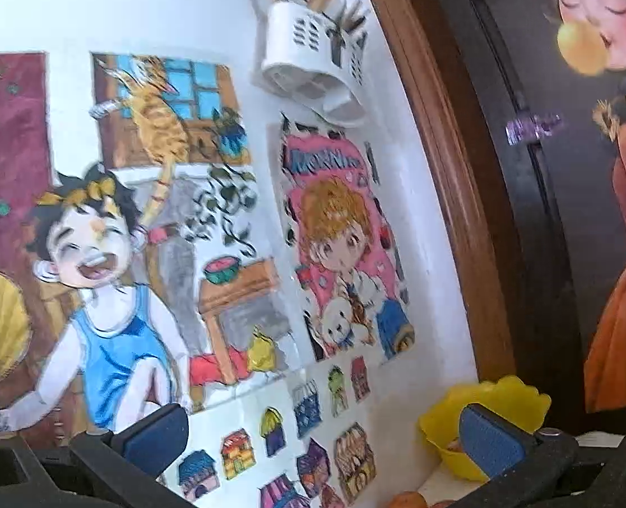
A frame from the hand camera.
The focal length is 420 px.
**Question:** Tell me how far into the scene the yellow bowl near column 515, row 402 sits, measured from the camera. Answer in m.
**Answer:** About 0.653 m.

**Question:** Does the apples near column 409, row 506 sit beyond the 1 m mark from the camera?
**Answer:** Nope.

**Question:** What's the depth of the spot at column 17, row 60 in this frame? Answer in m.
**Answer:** About 0.309 m.

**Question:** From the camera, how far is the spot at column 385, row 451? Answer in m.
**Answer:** About 0.591 m.

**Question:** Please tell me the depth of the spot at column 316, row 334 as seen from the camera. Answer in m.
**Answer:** About 0.536 m.

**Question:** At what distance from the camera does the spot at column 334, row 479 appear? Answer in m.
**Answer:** About 0.498 m.

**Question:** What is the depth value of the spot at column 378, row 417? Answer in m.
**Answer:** About 0.592 m.

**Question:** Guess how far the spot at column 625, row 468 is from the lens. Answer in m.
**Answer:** About 0.057 m.

